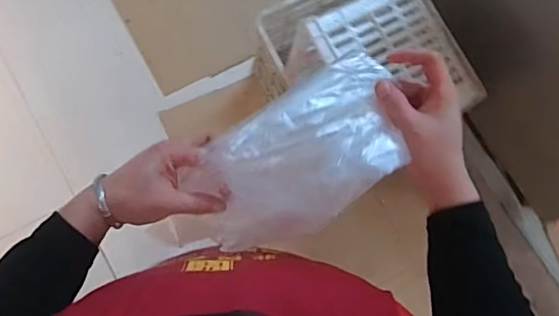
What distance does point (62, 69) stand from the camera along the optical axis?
1553 mm

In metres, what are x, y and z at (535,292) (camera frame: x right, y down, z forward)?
(0.738, 0.387, 1.424)

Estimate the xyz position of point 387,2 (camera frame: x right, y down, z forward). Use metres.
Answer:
(0.252, -0.361, 1.170)

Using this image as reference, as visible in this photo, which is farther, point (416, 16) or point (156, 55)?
point (156, 55)

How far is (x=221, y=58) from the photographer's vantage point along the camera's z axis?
165.9 centimetres

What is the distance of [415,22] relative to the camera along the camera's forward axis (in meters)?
1.178

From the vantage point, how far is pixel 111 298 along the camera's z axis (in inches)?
14.51

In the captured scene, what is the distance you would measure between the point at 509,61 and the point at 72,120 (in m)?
1.256

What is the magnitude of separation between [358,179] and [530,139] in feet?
3.375

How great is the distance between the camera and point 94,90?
155.9cm

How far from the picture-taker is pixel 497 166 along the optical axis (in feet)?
4.584

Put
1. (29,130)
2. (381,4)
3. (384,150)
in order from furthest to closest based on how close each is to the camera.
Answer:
1. (29,130)
2. (381,4)
3. (384,150)

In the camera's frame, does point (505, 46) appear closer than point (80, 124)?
Yes

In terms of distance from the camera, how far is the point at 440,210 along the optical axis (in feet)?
1.601

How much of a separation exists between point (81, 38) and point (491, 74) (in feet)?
4.007

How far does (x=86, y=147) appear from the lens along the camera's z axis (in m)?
1.543

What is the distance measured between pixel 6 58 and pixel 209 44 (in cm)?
62.1

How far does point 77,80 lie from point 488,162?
4.106ft

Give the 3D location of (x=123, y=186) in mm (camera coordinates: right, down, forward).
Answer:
(-139, 25, 441)

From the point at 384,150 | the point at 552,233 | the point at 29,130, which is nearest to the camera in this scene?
the point at 384,150

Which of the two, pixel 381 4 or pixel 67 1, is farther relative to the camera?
pixel 67 1

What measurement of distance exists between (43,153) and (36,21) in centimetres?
41.9

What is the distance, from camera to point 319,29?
1.131m
